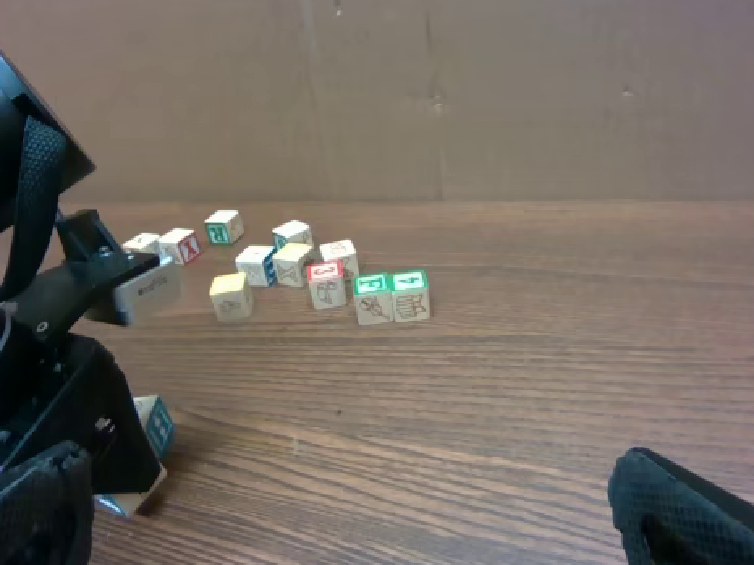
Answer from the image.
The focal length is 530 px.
Would the fingertips undershoot the green-faced cube near (374, 306) if the gripper advanced 52 cm? Write 1 for yes and 0 for no. 0
Is the pale picture cube near (327, 288) over to the left of my hand? Write 1 for yes and 0 for no. 1
